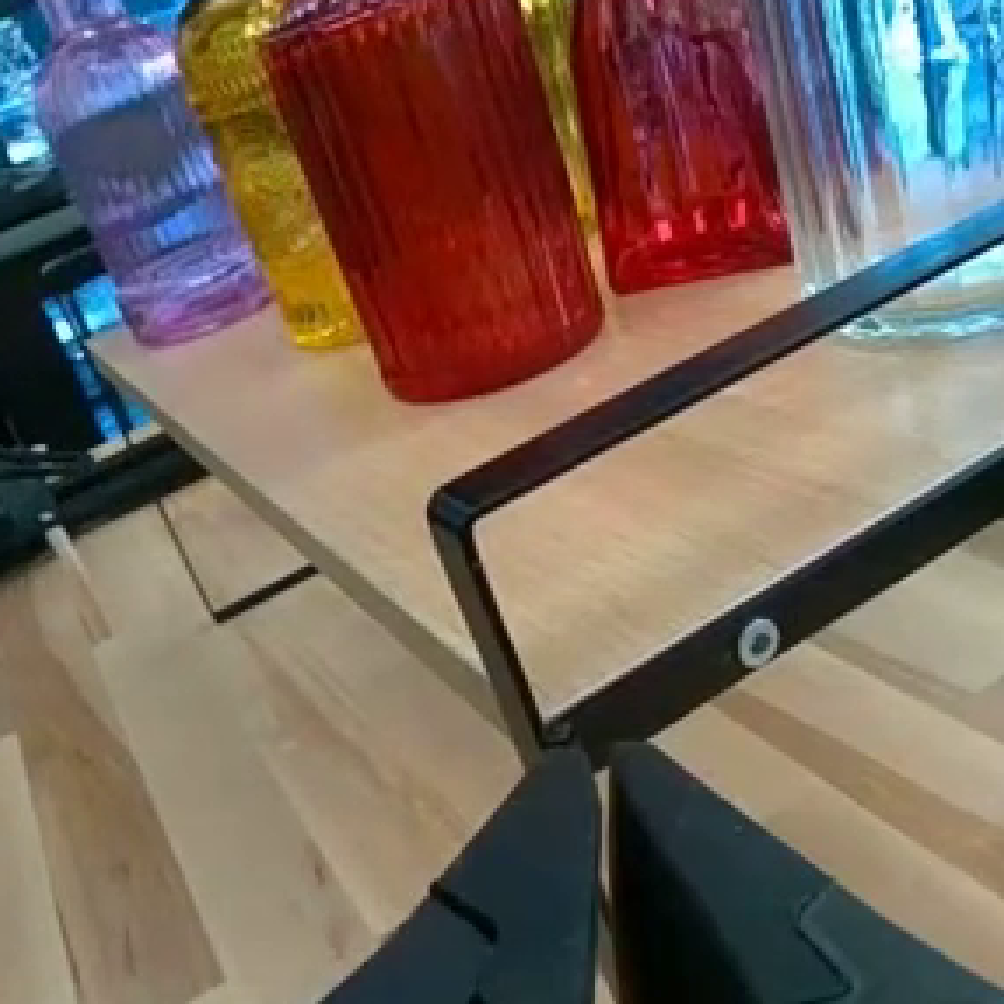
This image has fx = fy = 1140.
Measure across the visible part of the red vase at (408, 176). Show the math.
Physical size ~ 5.8 cm
Opposite edges: (319, 202), (555, 136)
Size in pixels = sqrt((555 - 319)**2 + (202 - 136)**2) = 245 px
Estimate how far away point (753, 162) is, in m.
0.283
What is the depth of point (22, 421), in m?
1.052
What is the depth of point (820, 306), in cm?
15.5
